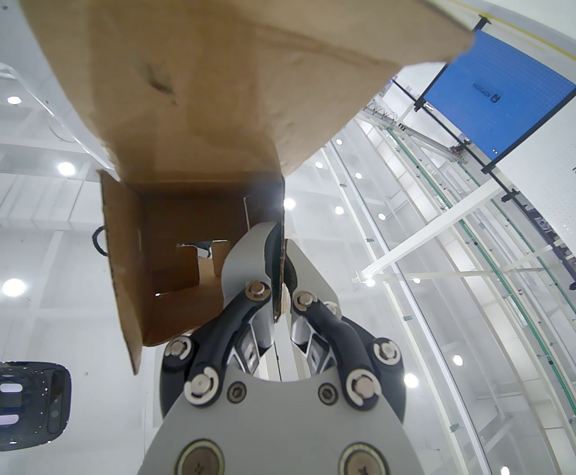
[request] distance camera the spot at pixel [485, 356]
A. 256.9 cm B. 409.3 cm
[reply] B
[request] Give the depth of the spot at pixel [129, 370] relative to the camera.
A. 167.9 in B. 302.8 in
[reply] A
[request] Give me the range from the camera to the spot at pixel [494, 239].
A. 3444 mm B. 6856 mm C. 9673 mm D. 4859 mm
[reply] D
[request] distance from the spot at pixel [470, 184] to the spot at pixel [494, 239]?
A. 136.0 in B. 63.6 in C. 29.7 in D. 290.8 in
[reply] B
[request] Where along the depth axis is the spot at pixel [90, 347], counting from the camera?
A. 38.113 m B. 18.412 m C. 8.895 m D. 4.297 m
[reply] D
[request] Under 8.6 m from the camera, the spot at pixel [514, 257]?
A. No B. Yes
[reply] B
